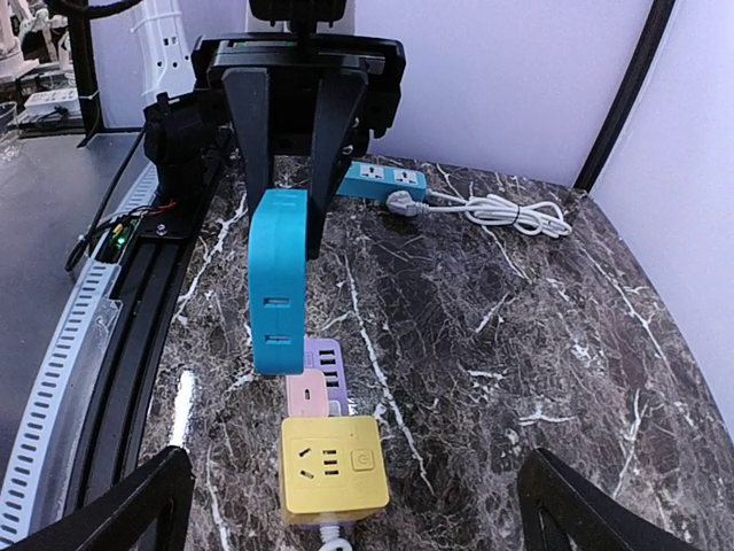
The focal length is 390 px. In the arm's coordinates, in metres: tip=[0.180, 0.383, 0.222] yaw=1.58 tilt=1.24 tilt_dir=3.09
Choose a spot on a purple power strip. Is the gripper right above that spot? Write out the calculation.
Purple power strip: at (322, 355)
Where the gripper would land: (309, 548)
Gap right in the picture ≈ 0.001 m
Gap up in the picture ≈ 0.158 m
Picture right, in the arm's axes = (cos(yaw), sin(yaw)) = (cos(1.58), sin(1.58)) = (-0.009, 1.000)
Picture up, in the arm's axes = (-sin(yaw), cos(yaw)) = (-1.000, -0.009)
Move = gap right × picture right + gap up × picture up = 0.001 × (-0.009, 1.000) + 0.158 × (-1.000, -0.009) = (-0.158, 0.000) m
New position = tip + move = (0.180, 0.383) + (-0.158, 0.000) = (0.022, 0.383) m
Length of the move = √((-0.158)² + 0.000²) = 0.158 m
Lined up (within 0.02 m)? 0.158 ≥ 0.02, so no
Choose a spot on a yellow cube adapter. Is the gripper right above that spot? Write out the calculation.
Yellow cube adapter: at (333, 465)
Where the gripper would land: (309, 548)
Gap right in the picture ≈ 0.006 m
Gap up in the picture ≈ 0.041 m
Picture right, in the arm's axes = (cos(yaw), sin(yaw)) = (cos(1.58), sin(1.58)) = (-0.009, 1.000)
Picture up, in the arm's axes = (-sin(yaw), cos(yaw)) = (-1.000, -0.009)
Move = gap right × picture right + gap up × picture up = 0.006 × (-0.009, 1.000) + 0.041 × (-1.000, -0.009) = (-0.041, 0.006) m
New position = tip + move = (0.180, 0.383) + (-0.041, 0.006) = (0.139, 0.389) m
Length of the move = √((-0.041)² + 0.006²) = 0.041 m
Lined up (within 0.02 m)? 0.041 ≥ 0.02, so no
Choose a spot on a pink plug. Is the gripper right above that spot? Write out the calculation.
Pink plug: at (306, 393)
Where the gripper would land: (309, 548)
Gap right in the picture ≈ -0.011 m
Gap up in the picture ≈ 0.098 m
Picture right, in the arm's axes = (cos(yaw), sin(yaw)) = (cos(1.58), sin(1.58)) = (-0.009, 1.000)
Picture up, in the arm's axes = (-sin(yaw), cos(yaw)) = (-1.000, -0.009)
Move = gap right × picture right + gap up × picture up = -0.011 × (-0.009, 1.000) + 0.098 × (-1.000, -0.009) = (-0.098, -0.012) m
New position = tip + move = (0.180, 0.383) + (-0.098, -0.012) = (0.082, 0.371) m
Length of the move = √((-0.098)² + (-0.012)²) = 0.099 m
Lined up (within 0.02 m)? 0.099 ≥ 0.02, so no
